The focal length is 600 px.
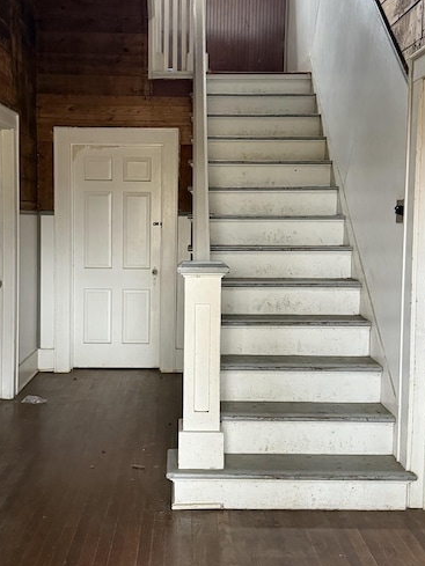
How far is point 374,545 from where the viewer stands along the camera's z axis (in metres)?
2.63

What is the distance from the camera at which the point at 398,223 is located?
3.00 m

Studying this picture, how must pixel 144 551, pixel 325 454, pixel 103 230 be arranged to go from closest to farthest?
pixel 144 551
pixel 325 454
pixel 103 230

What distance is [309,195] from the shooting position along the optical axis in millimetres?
4141

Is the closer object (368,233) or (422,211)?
(422,211)

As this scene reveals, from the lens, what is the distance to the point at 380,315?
3.29 m

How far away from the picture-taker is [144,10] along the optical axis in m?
4.79

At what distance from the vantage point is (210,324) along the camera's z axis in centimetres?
279

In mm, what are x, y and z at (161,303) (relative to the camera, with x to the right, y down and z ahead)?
(-450, 178, 5260)

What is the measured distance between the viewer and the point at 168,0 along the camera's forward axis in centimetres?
535

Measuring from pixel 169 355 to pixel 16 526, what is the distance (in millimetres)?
2657

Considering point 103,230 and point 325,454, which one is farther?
point 103,230

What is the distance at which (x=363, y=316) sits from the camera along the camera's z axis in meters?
3.56

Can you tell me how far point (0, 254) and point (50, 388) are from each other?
1151mm

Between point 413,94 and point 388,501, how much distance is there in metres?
1.90

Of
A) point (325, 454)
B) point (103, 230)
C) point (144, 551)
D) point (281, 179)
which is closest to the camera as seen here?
point (144, 551)

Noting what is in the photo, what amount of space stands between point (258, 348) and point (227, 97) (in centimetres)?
240

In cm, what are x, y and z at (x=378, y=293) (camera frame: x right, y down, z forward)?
(90, 5, 333)

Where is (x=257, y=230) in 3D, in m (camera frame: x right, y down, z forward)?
(0.29, -0.35, 3.96)

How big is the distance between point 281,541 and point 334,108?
2965mm

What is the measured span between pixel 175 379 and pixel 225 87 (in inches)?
98.6

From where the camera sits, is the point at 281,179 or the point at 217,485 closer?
the point at 217,485

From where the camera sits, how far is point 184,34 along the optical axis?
17.7 feet
